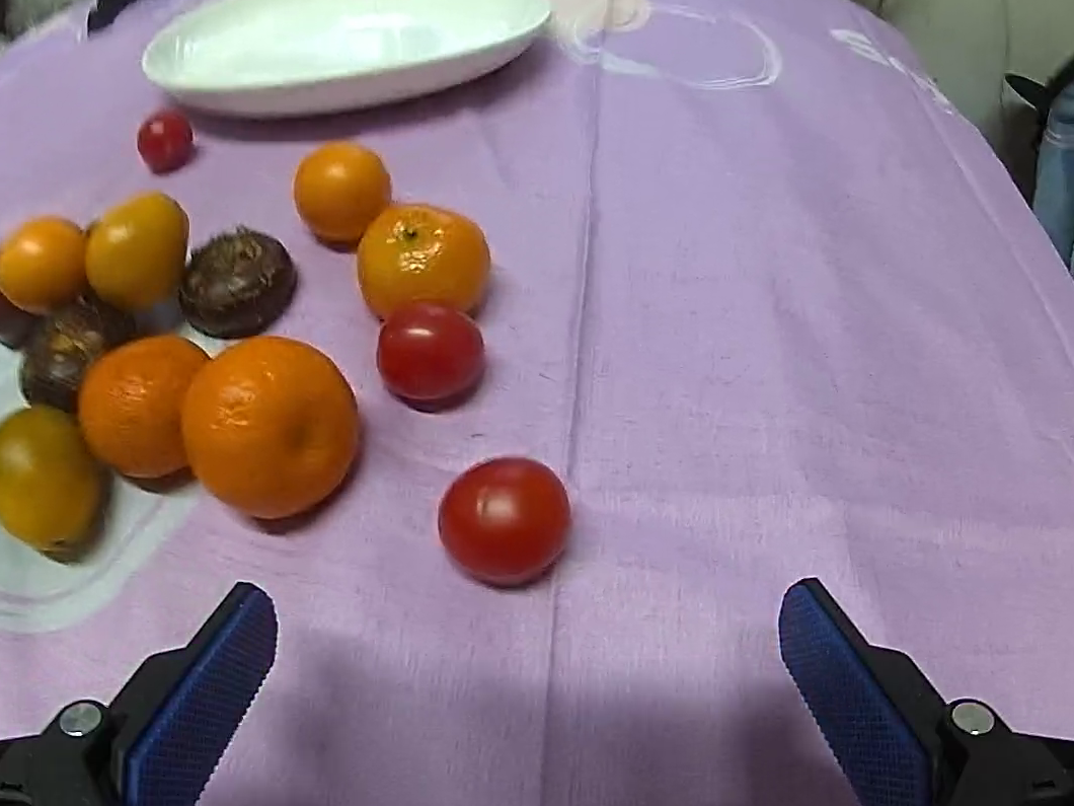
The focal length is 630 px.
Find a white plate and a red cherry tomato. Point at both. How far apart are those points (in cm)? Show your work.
White plate: at (365, 32), depth ~ 35.2 cm
Red cherry tomato: at (506, 513), depth ~ 13.7 cm
Gap in the image plane ~ 29.5 cm
Depth gap = 35.2 - 13.7 = 21.5 cm
Straight-line distance = sqrt(gap in the image plane**2 + depth gap**2) = sqrt(29.5**2 + 21.5**2) = 36.5 cm
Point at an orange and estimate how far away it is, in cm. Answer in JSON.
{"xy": [270, 417], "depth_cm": 13.4}
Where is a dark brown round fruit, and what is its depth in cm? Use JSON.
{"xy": [241, 275], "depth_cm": 18.6}
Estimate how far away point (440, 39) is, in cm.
34.2
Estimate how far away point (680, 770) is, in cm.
12.2
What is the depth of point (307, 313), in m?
0.201
